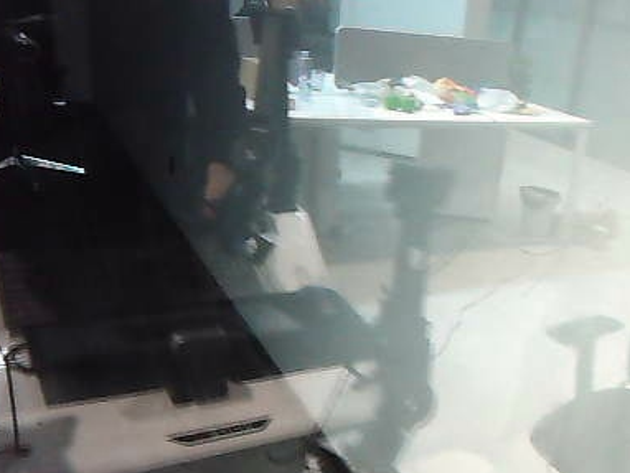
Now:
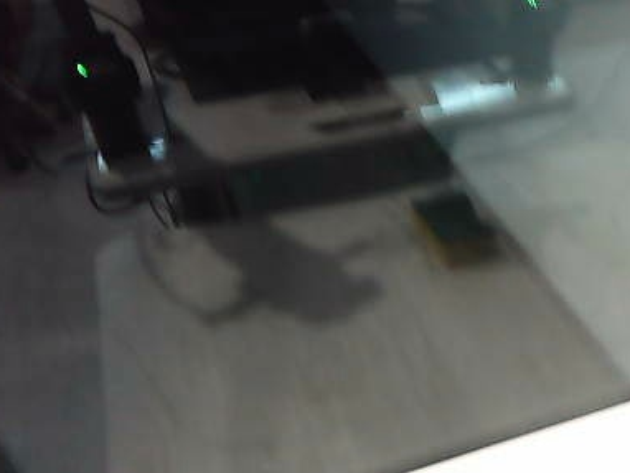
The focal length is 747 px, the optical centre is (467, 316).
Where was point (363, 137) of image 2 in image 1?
[224, 451]
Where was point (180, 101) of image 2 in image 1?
[31, 403]
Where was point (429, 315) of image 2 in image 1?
out of view
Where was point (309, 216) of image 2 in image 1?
out of view
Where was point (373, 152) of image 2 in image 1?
[233, 466]
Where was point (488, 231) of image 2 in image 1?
out of view
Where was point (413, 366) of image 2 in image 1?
out of view
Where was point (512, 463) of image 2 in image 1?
out of view
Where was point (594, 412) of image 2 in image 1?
out of view
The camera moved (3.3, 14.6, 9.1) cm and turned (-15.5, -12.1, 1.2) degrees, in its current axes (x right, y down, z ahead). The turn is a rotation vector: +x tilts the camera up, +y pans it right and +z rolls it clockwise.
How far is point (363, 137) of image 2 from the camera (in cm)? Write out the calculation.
Same point in image 1: (224, 451)
Lens distortion: small
Corrected for the turn = (224, 451) rotated by (15.5, 12.1, -1.2) degrees = (393, 248)
Shift in y = 248 − 137 = 111 px
Pixels from centre = 248 − 316 = -68 px
Depth = (focal length × move down − pixels from centre × move ahead) / shift = (747 × 14.6 − (-68) × 9.1) / 111 = (10906.2 − (-618.8)) / 111 = 11525 / 111 = 103.8 cm
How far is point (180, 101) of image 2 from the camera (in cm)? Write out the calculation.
Same point in image 1: (31, 403)
Lens distortion: small
Corrected for the turn = (31, 403) rotated by (15.5, 12.1, -1.2) degrees = (221, 207)
Shift in y = 207 − 101 = 106 px
Pixels from centre = 207 − 316 = -109 px
Depth = (focal length × move down − pixels from centre × move ahead) / shift = (747 × 14.6 − (-109) × 9.1) / 106 = (10906.2 − (-991.9)) / 106 = 11898.1 / 106 = 112.2 cm
